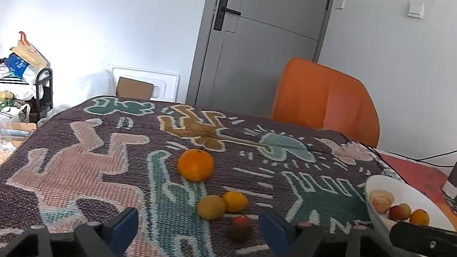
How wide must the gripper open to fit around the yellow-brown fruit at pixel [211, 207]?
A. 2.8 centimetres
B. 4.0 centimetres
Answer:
A. 2.8 centimetres
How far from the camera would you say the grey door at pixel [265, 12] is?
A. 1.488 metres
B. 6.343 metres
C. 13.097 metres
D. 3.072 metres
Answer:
A. 1.488 metres
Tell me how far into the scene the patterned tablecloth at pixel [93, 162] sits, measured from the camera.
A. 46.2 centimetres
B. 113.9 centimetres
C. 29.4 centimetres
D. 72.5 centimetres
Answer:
C. 29.4 centimetres
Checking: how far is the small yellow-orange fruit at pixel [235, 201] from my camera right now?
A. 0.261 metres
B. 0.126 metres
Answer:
A. 0.261 metres
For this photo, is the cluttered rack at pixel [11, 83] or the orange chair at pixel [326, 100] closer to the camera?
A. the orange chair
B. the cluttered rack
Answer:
A. the orange chair
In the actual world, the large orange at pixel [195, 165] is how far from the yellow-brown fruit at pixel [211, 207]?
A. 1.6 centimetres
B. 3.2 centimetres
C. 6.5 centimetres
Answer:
C. 6.5 centimetres
